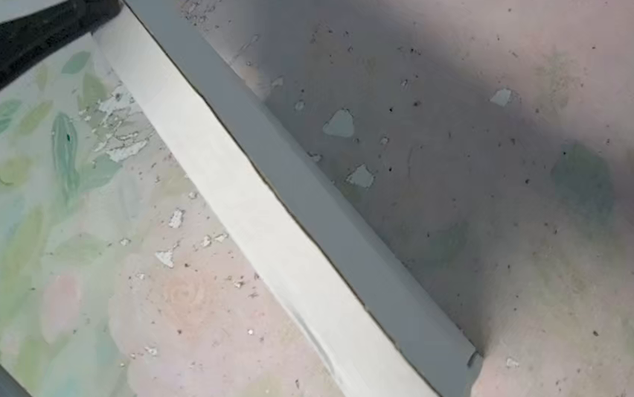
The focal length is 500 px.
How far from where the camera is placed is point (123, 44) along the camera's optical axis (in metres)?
0.21

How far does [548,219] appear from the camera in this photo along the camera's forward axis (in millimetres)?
261

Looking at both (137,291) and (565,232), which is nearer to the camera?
(565,232)

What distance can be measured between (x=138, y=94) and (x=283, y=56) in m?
0.15

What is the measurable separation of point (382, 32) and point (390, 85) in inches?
1.37

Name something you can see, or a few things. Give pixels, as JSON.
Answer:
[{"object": "paper box", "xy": [281, 209]}]

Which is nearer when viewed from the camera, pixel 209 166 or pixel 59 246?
pixel 209 166

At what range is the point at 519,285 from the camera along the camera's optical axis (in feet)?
0.86

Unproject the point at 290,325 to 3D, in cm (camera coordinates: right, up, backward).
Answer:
(-1.3, -7.1, -31.2)

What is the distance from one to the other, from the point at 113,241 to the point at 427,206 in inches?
8.69

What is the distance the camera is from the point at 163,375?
1.124 feet

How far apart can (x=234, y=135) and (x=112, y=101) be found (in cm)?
24.6

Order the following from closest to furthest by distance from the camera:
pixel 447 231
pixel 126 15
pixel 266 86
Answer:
pixel 126 15 → pixel 447 231 → pixel 266 86

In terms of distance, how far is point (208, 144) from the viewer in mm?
189

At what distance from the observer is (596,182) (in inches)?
10.00

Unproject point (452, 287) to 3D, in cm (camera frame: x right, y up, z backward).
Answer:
(7.7, -4.6, -27.7)

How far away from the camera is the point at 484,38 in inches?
11.41

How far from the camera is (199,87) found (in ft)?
0.65
